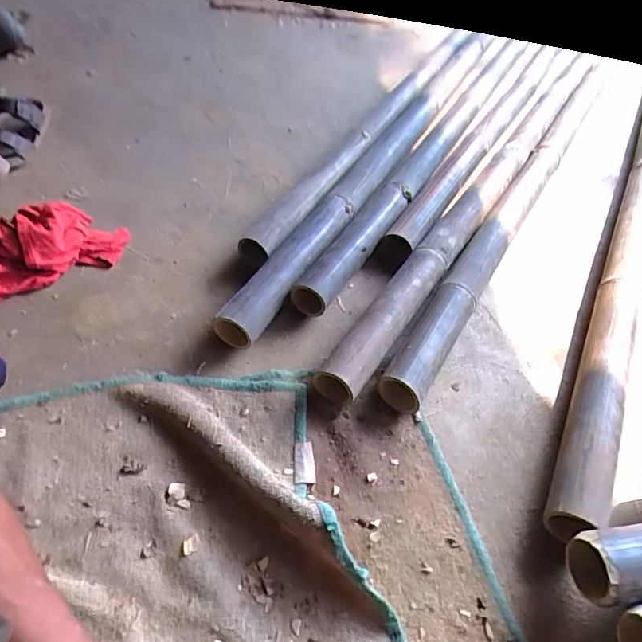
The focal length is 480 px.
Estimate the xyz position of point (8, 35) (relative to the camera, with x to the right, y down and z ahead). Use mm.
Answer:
(-748, -683, 1139)

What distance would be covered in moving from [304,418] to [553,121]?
984 millimetres

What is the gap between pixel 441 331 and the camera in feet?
2.154

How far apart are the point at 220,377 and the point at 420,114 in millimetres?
779

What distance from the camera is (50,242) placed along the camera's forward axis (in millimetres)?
704

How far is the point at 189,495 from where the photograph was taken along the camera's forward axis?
53.4cm

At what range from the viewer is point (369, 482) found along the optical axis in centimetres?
56.3

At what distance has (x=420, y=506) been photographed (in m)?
0.552

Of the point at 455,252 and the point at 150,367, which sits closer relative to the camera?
the point at 150,367

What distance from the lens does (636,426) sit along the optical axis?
623 millimetres

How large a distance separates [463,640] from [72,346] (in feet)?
1.942

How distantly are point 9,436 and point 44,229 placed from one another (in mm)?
316

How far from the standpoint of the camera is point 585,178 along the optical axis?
3.435ft

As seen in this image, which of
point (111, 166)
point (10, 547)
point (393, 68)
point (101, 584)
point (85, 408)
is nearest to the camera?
point (10, 547)

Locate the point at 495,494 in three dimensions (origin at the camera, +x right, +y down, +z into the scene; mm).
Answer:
(210, 209, 574)

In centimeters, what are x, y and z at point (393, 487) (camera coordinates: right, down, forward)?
(8.5, 19.8, 56.4)

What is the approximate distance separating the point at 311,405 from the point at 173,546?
22.7 cm

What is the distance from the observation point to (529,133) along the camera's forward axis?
3.510 ft

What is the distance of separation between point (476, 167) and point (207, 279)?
2.076 feet

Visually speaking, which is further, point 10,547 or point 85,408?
point 85,408

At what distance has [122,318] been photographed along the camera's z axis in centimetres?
68.7

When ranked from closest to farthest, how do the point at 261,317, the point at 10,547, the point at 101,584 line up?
the point at 10,547, the point at 101,584, the point at 261,317

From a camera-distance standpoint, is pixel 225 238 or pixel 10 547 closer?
pixel 10 547
